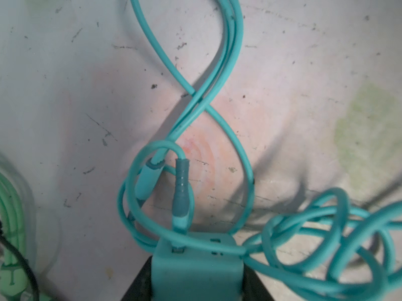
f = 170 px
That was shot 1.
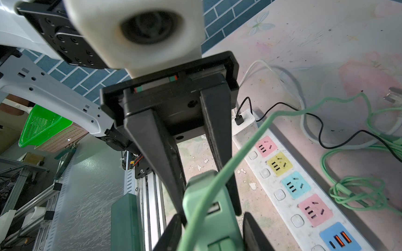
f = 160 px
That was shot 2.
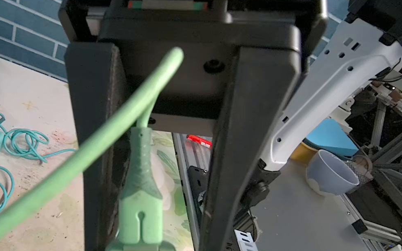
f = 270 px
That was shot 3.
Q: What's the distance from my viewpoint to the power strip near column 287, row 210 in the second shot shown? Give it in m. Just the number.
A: 0.247
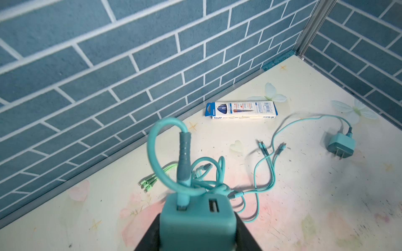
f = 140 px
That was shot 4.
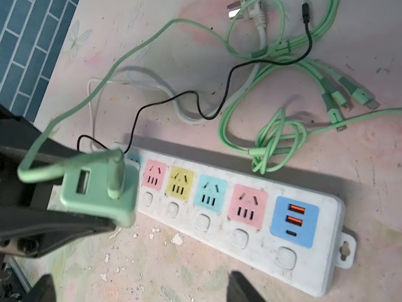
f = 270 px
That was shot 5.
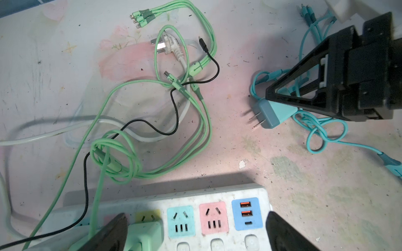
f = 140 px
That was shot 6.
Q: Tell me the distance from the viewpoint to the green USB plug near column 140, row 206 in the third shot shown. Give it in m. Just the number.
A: 0.086
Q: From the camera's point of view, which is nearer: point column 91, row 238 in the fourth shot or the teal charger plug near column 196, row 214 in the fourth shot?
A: teal charger plug near column 196, row 214 in the fourth shot
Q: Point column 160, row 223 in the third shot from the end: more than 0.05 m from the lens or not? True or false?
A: True.
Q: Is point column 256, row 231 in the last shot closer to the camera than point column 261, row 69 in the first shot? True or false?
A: False.
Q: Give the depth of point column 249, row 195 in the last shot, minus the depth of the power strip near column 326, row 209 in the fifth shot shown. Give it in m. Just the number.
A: -0.085
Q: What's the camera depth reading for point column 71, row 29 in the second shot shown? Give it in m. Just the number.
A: 0.151
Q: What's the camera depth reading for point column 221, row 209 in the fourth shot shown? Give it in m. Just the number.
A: 0.078
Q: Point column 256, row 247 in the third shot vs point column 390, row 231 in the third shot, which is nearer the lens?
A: point column 256, row 247 in the third shot
